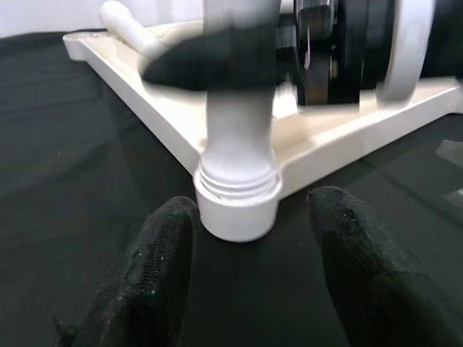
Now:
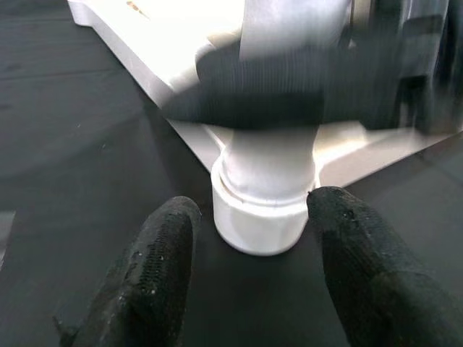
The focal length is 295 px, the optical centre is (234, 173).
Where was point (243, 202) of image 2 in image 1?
moved
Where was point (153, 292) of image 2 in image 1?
on the gripper
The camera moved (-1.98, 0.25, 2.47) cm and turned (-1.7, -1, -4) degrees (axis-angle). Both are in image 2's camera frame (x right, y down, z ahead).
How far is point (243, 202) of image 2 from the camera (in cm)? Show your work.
Match in image 1: it moved, so can't triangulate
Estimated depth: about 14.2 cm
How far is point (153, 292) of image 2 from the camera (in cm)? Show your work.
Match in image 1: it moves with the camera, so can't triangulate
Estimated depth: about 6.1 cm
